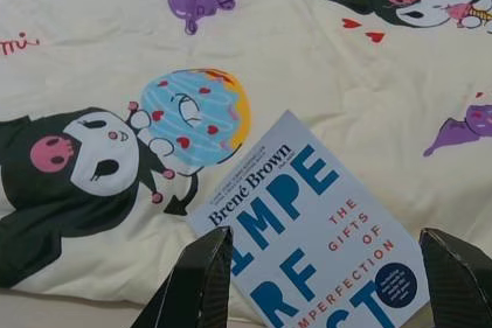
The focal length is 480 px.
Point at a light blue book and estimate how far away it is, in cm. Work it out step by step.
Location: (312, 250)
Endpoints: (251, 301), (371, 195)
Apparent size = √((371 − 251)² + (301 − 195)²) = 160 px
Physical size ≈ 13.5 cm
Distance from the camera = focal length × physical size ÷ apparent size = 480 × 13.5 ÷ 160 = 40.5 cm
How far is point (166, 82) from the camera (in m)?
0.518
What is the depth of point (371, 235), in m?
0.382
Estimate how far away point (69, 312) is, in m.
0.421
